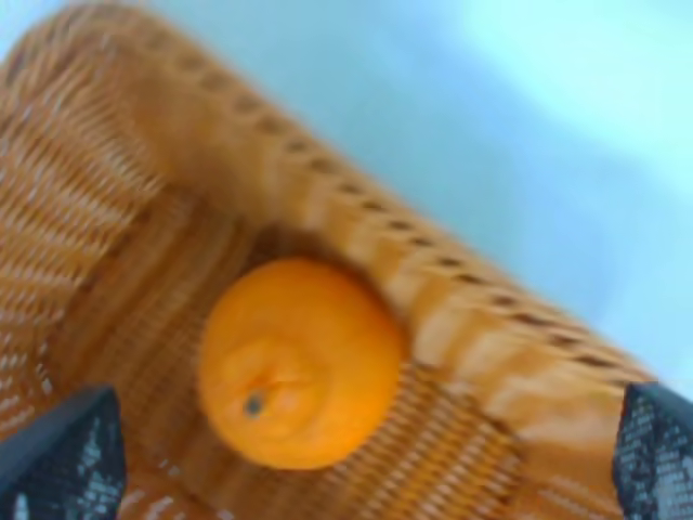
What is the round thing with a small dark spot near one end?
An orange
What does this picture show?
A blurry close-up looks down into a woven basket holding a single orange, with a pale blue surface outside it and dark gripper parts at the lower corners.
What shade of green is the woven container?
The woven container isn't green; it is a golden brown.
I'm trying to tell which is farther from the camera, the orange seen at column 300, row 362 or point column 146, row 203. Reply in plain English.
Point column 146, row 203 is the more distant one.
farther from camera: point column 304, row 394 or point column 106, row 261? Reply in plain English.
Farther: point column 106, row 261
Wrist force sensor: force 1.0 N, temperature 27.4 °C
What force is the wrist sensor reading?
The wrist sensor reads a force of 1.0 N.
